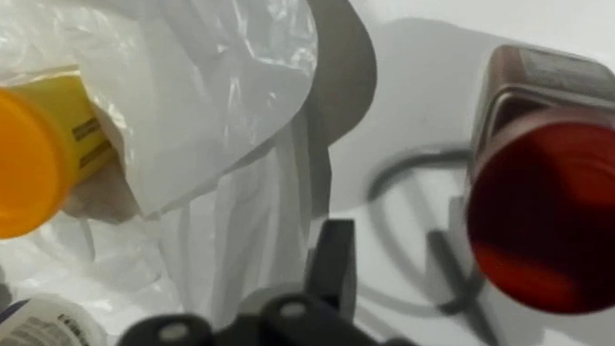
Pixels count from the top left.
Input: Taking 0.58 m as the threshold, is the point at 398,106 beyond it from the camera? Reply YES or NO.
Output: NO
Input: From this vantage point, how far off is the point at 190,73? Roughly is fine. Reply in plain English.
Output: About 0.23 m.
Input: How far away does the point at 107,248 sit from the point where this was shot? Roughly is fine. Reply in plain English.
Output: Around 0.30 m.
